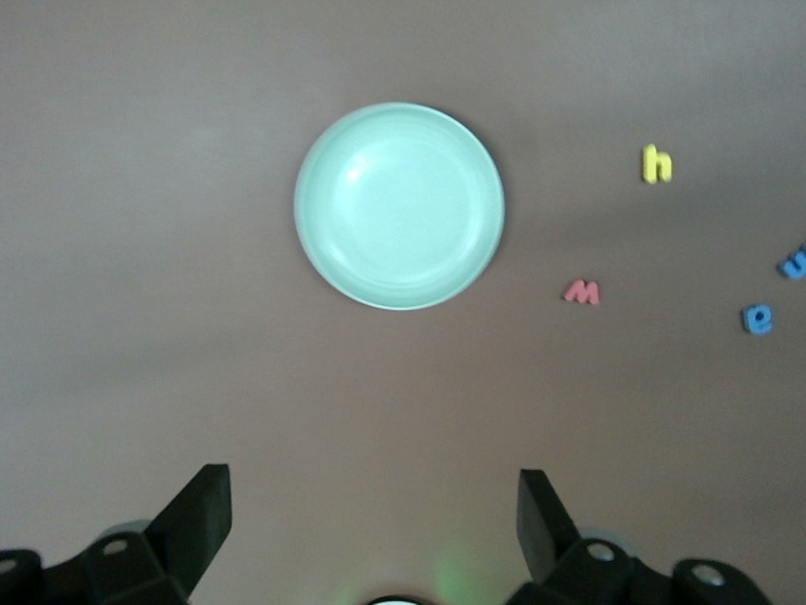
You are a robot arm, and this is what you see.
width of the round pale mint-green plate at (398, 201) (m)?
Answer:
0.200 meters.
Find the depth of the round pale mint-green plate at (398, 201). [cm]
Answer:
48.9 centimeters.
